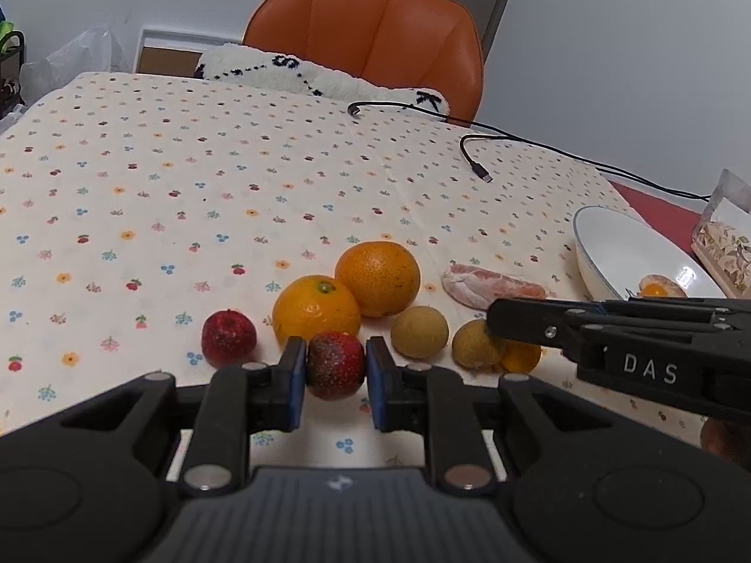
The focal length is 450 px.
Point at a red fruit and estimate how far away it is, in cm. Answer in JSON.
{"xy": [228, 334], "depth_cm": 17.5}
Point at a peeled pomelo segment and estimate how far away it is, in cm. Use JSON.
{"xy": [474, 286], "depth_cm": 25.4}
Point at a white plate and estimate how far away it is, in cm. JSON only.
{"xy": [616, 248], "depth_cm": 35.6}
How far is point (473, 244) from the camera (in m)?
0.321
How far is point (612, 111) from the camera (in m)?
1.081
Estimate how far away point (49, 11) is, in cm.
126.8
